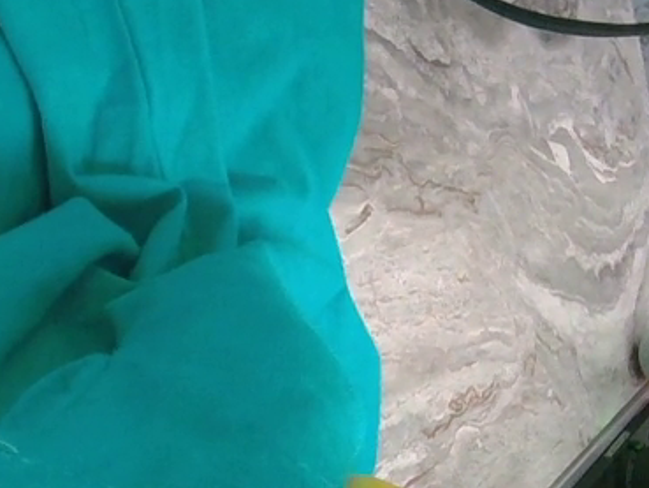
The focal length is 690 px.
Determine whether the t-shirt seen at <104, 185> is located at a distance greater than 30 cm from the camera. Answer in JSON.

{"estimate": false}

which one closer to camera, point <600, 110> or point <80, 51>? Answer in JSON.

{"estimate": "point <80, 51>"}

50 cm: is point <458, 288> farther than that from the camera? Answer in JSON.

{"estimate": false}

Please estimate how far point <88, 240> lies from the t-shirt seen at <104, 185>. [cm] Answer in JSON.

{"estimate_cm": 2.0}

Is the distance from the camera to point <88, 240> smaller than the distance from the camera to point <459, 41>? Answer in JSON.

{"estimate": true}

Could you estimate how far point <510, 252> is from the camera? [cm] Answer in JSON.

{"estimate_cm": 43.1}

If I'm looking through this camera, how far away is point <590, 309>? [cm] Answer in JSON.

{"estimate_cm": 50.9}

